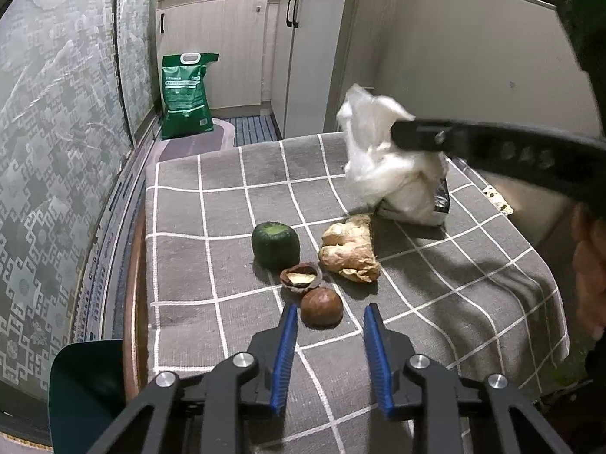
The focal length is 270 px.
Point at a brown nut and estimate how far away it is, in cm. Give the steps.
Location: (322, 307)
Edges: (319, 286), (323, 329)
Size in pixels = sqrt((323 - 319)**2 + (329 - 286)**2) = 43 px
Actual size ~ 2.1 cm
Depth = focal length * actual size / size in pixels = 270 * 2.1 / 43 = 13.2 cm
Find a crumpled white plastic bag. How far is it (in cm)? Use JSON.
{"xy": [387, 164], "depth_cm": 14.6}
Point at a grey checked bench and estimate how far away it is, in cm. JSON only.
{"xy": [193, 216], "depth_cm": 15.2}
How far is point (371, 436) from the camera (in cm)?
8.8
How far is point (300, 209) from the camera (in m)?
0.186
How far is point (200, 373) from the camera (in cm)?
9.1
